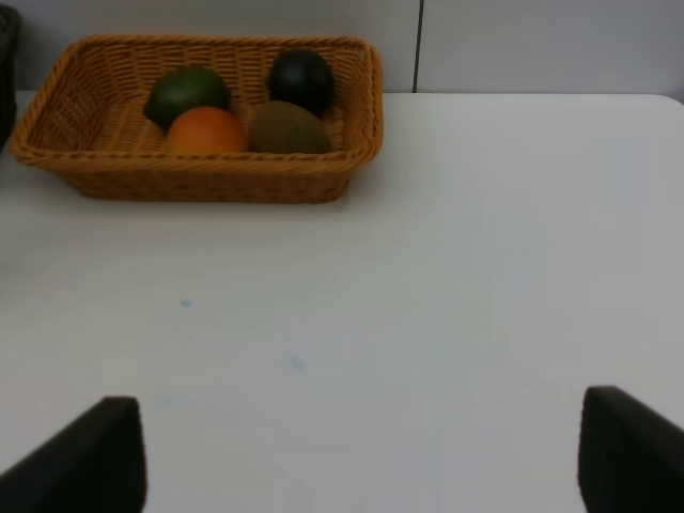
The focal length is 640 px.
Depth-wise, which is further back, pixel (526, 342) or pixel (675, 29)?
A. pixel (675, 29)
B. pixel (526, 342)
A
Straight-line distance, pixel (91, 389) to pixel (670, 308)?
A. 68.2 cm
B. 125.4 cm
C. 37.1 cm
C
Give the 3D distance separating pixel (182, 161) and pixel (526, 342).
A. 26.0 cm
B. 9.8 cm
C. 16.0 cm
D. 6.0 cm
A
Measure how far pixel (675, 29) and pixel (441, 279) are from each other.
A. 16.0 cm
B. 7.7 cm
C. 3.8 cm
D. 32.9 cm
D
